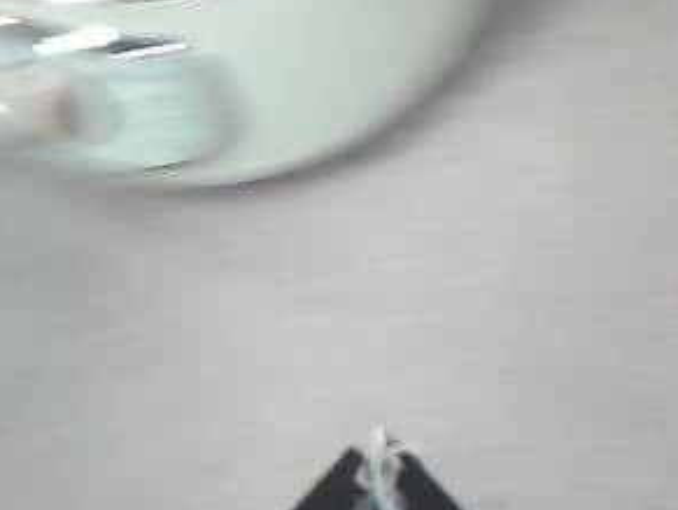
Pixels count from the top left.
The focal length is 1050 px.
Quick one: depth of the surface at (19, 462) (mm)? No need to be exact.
The surface at (19, 462) sits about 418 mm away.
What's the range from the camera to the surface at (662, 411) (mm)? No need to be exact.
It's about 401 mm away.
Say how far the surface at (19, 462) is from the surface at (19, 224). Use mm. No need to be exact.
Around 109 mm.
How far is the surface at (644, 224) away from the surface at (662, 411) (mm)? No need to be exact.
It comes to 83 mm.
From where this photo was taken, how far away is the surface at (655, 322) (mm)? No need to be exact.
Approximately 418 mm.
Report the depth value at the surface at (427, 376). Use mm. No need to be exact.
Its depth is about 418 mm.
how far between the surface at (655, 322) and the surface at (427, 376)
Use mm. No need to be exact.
About 95 mm, straight-line.
